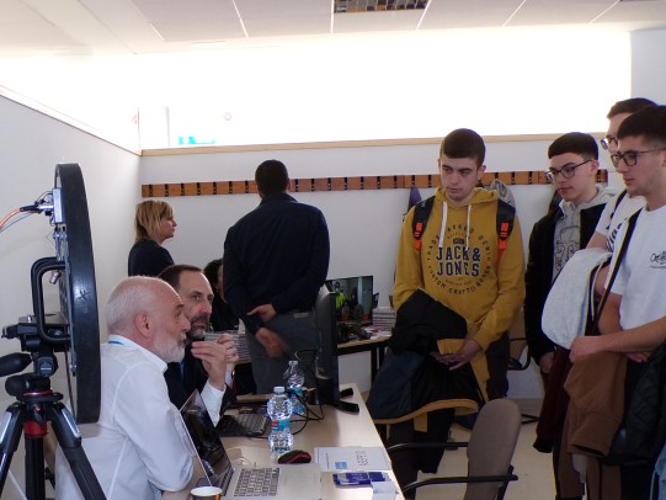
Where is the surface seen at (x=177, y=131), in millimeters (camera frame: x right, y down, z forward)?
(-1412, -1063, 7538)

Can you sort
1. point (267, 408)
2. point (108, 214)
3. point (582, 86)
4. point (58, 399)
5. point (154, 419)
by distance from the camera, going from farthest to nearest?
point (582, 86)
point (108, 214)
point (267, 408)
point (154, 419)
point (58, 399)

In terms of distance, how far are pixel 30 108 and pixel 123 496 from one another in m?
2.37

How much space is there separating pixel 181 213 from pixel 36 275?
18.9ft

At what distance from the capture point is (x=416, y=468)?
3.57 metres

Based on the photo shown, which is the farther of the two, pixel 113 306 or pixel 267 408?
pixel 267 408

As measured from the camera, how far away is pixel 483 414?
2830mm

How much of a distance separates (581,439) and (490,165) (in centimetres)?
497

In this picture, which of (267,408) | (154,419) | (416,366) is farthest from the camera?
(416,366)

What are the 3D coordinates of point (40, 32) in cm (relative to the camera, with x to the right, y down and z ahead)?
(-164, -120, 463)

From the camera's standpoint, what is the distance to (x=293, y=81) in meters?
7.61

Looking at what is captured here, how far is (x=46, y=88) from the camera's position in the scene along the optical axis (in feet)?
14.5

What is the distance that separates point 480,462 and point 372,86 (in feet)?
17.7

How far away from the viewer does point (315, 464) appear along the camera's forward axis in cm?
232

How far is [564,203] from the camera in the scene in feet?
13.7

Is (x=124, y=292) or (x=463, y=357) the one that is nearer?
(x=124, y=292)

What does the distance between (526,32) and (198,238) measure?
3.17m

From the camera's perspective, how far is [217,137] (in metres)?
7.57

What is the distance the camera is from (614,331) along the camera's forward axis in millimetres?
2748

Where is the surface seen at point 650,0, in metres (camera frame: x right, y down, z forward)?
(2.23, -1.75, 6.39)

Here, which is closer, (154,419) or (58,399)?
(58,399)

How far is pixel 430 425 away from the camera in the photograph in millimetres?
3626

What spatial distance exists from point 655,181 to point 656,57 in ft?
17.0
